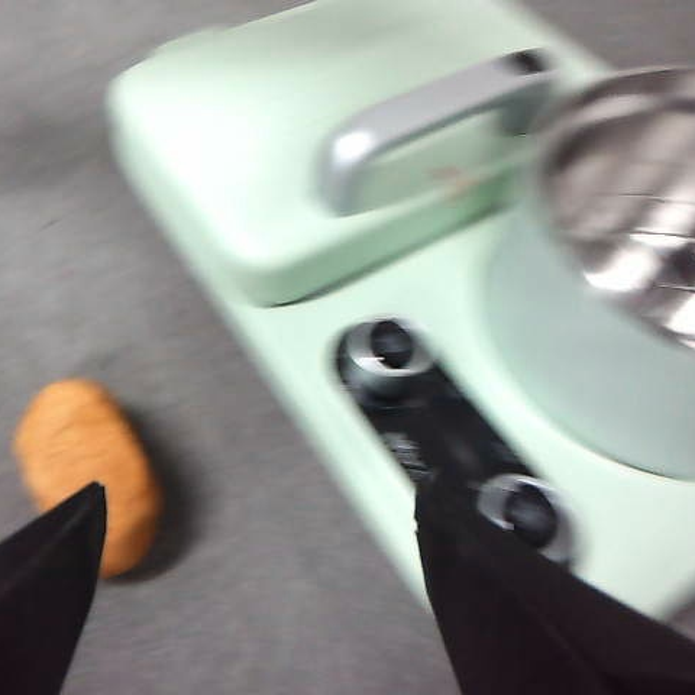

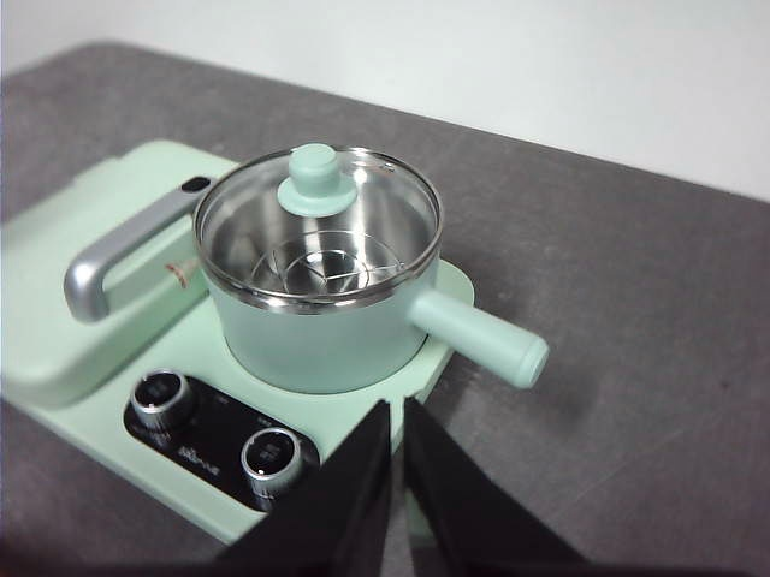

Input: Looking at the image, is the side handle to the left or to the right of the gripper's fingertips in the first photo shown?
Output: right
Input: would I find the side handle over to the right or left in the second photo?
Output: left
